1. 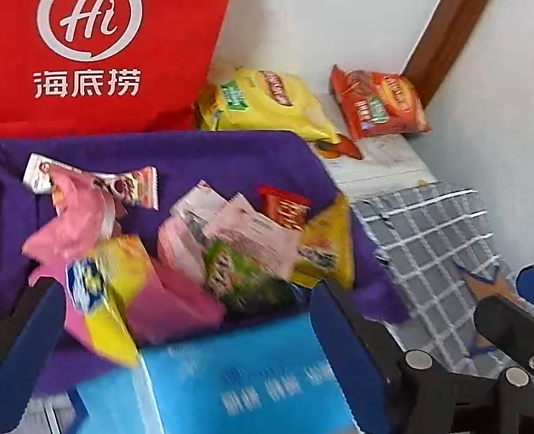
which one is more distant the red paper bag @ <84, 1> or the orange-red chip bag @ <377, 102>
the orange-red chip bag
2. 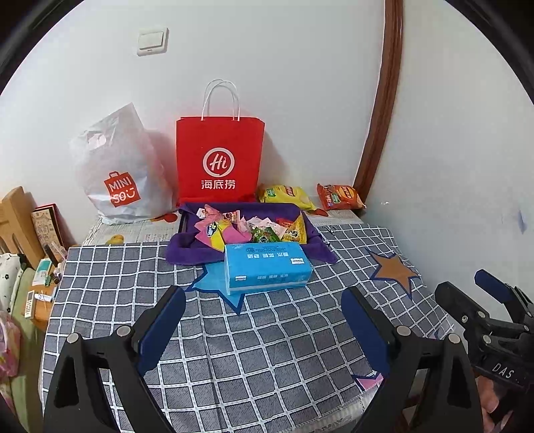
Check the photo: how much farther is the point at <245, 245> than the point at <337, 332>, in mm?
84 mm
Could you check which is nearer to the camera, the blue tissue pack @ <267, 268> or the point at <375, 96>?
the blue tissue pack @ <267, 268>
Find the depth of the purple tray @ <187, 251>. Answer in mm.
395 mm
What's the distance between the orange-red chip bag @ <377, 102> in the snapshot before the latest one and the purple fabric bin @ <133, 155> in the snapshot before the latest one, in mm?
384 mm
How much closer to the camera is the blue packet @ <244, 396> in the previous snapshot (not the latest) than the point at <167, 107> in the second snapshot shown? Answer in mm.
255 mm
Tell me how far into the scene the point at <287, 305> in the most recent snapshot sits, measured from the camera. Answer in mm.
361 mm
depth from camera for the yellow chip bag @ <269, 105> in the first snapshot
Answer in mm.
440 mm
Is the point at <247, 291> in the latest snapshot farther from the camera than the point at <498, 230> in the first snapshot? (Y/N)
N
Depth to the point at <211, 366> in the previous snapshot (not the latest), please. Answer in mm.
211 mm
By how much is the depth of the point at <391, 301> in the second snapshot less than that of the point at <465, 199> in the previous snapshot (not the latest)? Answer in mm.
177 mm
